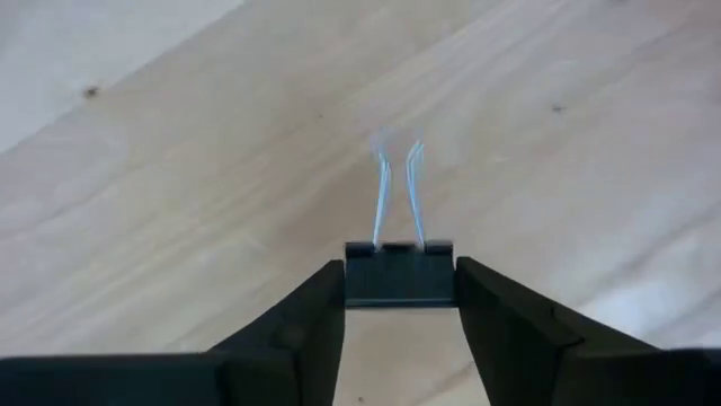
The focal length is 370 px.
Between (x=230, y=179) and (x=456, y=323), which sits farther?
(x=456, y=323)

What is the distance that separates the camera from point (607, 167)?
0.537 feet

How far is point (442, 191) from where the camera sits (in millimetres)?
150

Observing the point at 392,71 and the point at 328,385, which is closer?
the point at 328,385

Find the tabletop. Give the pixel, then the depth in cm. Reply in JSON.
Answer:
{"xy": [168, 203], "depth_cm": 13.1}

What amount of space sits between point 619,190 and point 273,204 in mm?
156

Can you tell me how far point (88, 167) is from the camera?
12.3cm

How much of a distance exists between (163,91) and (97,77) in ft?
0.067

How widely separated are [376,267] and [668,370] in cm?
6.7

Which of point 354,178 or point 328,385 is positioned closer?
point 328,385

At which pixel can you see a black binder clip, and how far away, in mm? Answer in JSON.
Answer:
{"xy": [398, 276], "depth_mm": 100}

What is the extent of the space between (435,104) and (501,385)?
0.100 metres

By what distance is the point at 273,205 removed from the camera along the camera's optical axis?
138 millimetres

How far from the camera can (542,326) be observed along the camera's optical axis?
64mm

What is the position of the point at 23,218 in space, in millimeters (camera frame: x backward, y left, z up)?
(-125, 118, -4)

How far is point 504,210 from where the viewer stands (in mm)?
157

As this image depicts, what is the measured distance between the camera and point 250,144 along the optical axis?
0.131 metres

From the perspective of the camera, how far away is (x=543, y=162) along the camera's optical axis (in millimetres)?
156

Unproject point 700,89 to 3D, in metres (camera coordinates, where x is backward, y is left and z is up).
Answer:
(-0.165, -0.154, 0.053)
